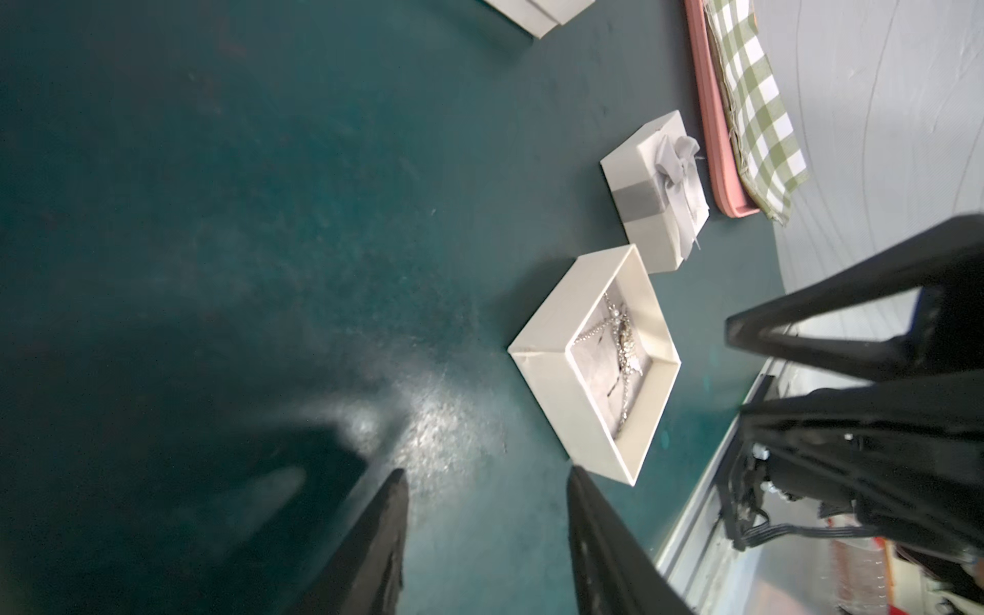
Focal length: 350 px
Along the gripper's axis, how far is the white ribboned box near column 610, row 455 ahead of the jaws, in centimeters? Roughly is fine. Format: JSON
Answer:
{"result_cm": 4}
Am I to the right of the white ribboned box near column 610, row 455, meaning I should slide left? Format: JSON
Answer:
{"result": false}
